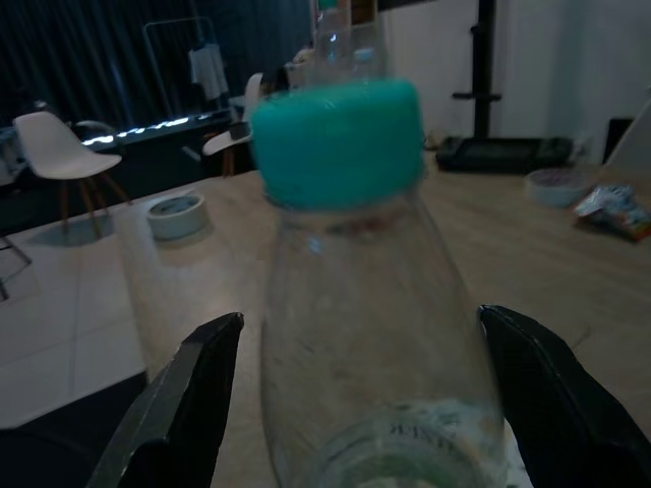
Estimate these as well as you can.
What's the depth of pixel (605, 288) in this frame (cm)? 36.9cm.
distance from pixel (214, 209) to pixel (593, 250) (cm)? 56.6cm.
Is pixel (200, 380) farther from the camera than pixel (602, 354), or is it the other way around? Pixel (602, 354).
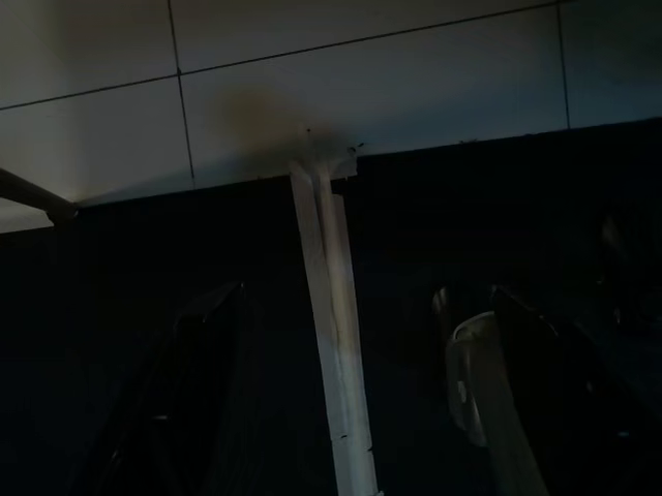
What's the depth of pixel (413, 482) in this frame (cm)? 63.1cm.
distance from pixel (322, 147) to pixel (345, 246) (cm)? 15.1cm.
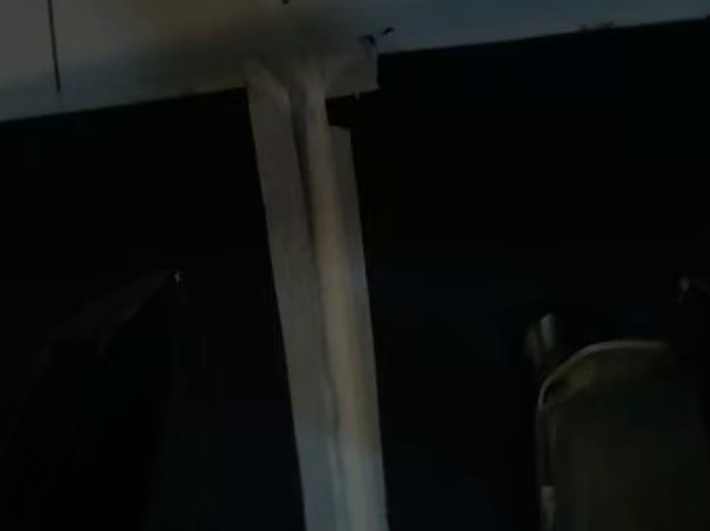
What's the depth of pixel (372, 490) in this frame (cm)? 64.1cm.
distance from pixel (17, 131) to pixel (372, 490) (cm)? 39.2cm.
